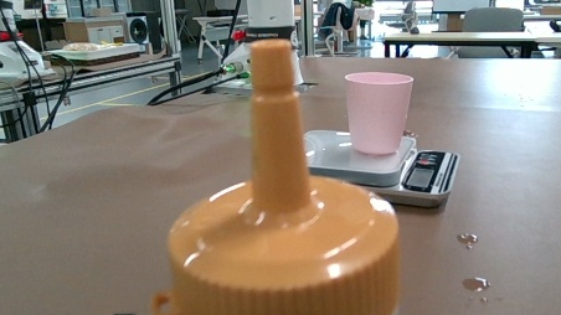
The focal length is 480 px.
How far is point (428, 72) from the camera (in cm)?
136.2
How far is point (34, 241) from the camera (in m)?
0.44
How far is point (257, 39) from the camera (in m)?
1.12
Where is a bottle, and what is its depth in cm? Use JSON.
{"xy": [286, 274], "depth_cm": 8.5}
